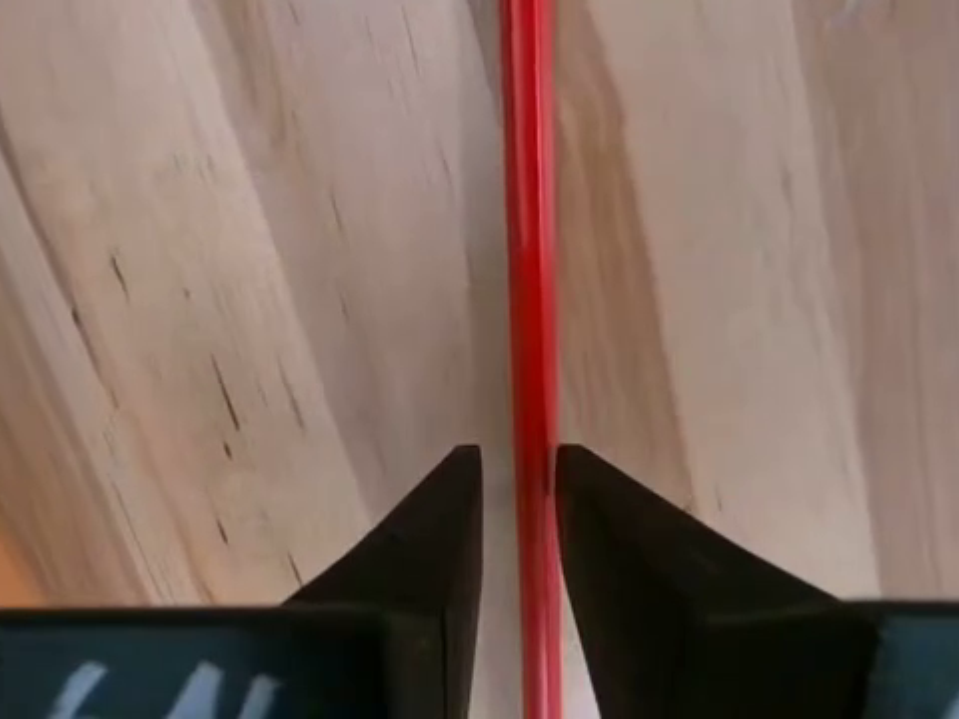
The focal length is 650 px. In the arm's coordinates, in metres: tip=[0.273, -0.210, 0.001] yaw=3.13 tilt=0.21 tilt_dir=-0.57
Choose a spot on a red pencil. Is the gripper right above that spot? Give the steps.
Red pencil: pixel (530, 262)
Spot straight below the gripper: (528, 456)
Gap right in the picture ≈ 0.000 m
Gap up in the picture ≈ 0.035 m
Picture right, in the arm's axes = (cos(yaw), sin(yaw)) = (cos(3.13), sin(3.13)) = (-1.000, 0.012)
Picture up, in the arm's axes = (-sin(yaw), cos(yaw)) = (-0.012, -1.000)
Move = gap right × picture right + gap up × picture up = 0.000 × (-1.000, 0.012) + 0.035 × (-0.012, -1.000) = (0.000, -0.035) m
Goal = tip + move = (0.273, -0.210) + (0.000, -0.035) = (0.273, -0.245) m
Length of the move = √(0.000² + (-0.035)²) = 0.035 m
Lined up (within 0.02 m)? 0.035 ≥ 0.02, so no
